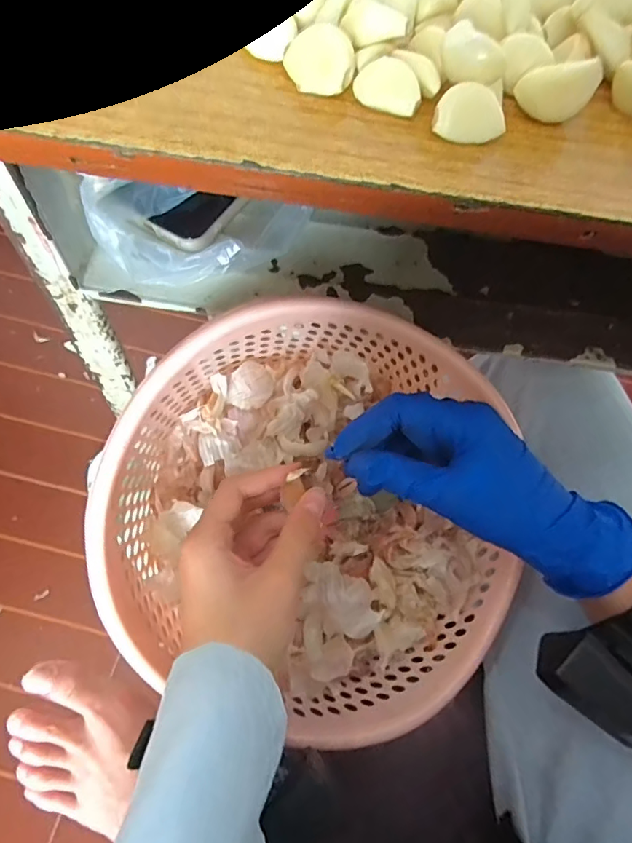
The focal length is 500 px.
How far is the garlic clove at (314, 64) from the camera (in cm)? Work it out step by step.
Edges: (320, 23), (320, 96)
True size ≈ 2.8 cm
Size in the image = 96 - 23 = 73 px
Distance from the camera = focal length × true size / size in the image = 500 × 2.8 / 73 = 19.2 cm
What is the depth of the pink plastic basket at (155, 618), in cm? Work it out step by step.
Edges: (307, 297), (310, 748)
True size ≈ 31.9 cm
Size in the image = √((310 - 307)² + (748 - 297)²) = 451 px
Distance from the camera = focal length × true size / size in the image = 500 × 31.9 / 451 = 35.4 cm
